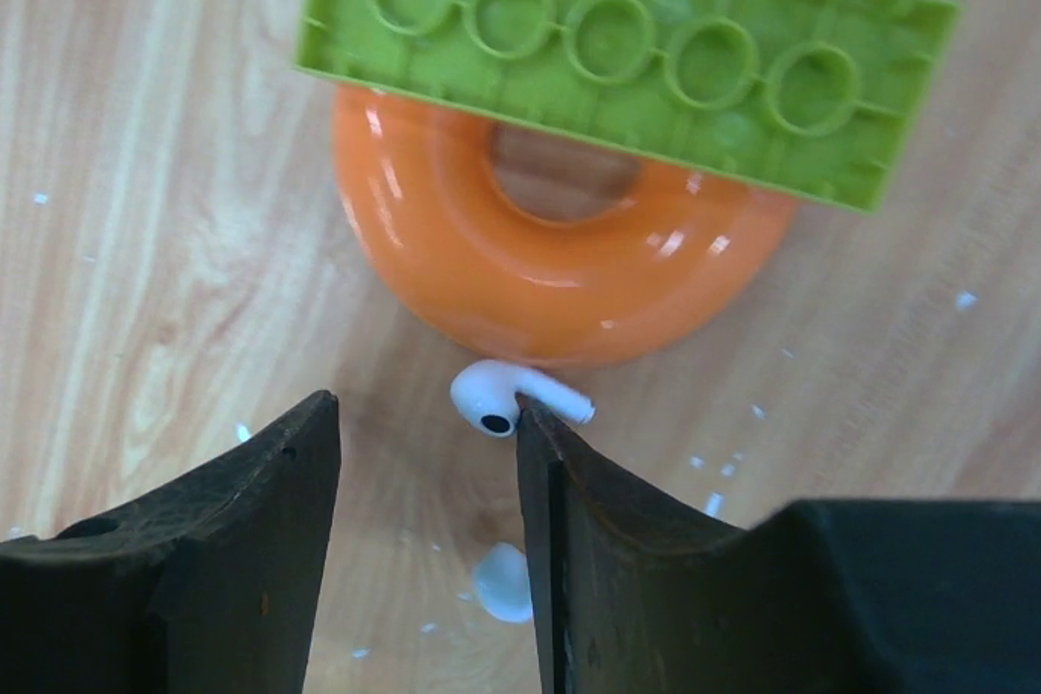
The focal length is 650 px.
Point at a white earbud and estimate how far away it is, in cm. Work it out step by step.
Pixel: (487, 388)
Endpoints: (451, 398), (588, 398)
Apparent size = 588 - 451 = 137 px
Real size: about 3.1 cm
Depth = focal length * real size / apparent size = 650 * 3.1 / 137 = 14.7 cm
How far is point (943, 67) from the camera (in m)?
0.13
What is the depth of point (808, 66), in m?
0.10
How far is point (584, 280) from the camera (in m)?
0.13
